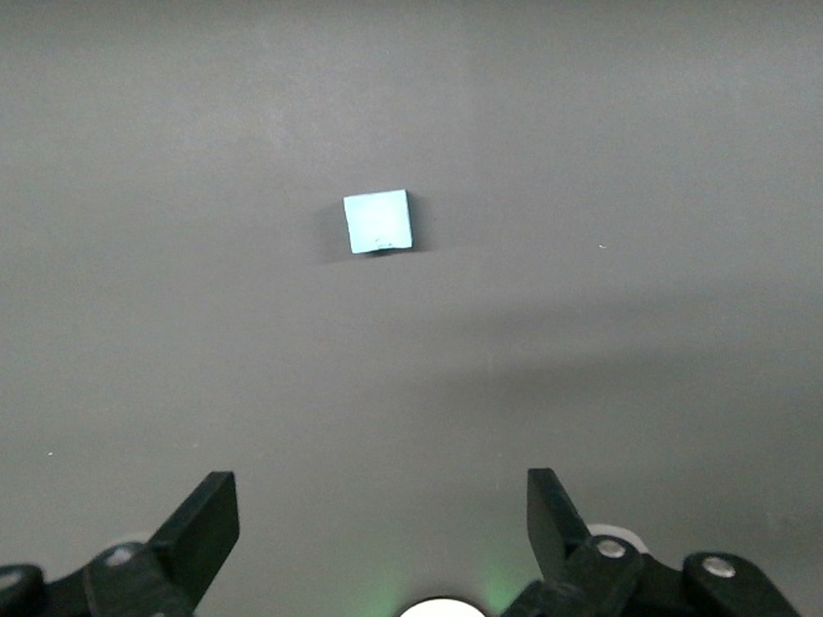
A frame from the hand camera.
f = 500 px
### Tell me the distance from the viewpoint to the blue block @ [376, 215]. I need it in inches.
about 19.9 inches

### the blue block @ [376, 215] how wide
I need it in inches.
about 2.4 inches

